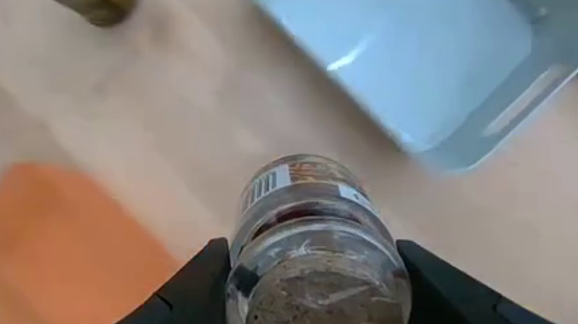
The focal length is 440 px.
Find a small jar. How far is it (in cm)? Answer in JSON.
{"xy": [319, 282], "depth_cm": 7.6}
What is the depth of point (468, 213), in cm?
30.7
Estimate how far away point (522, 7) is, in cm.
28.4
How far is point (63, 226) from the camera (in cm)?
32.8
